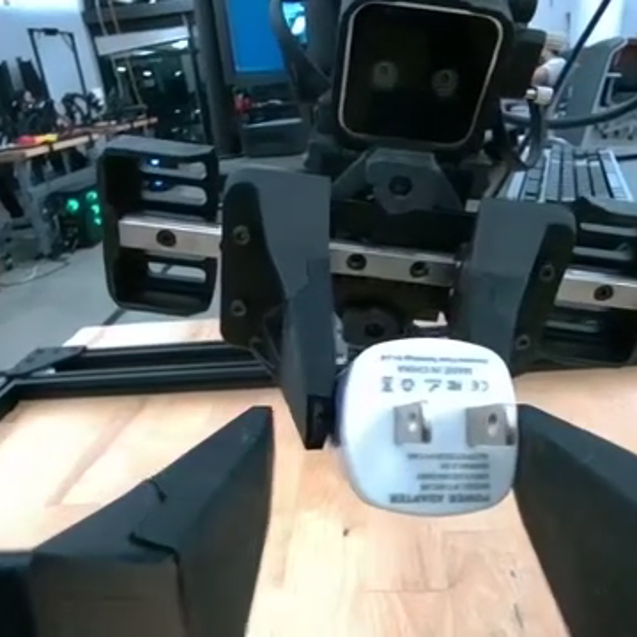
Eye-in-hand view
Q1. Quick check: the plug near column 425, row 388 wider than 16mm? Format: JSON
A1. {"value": true}

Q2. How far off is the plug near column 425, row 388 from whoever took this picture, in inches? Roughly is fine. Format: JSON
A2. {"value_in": 4}

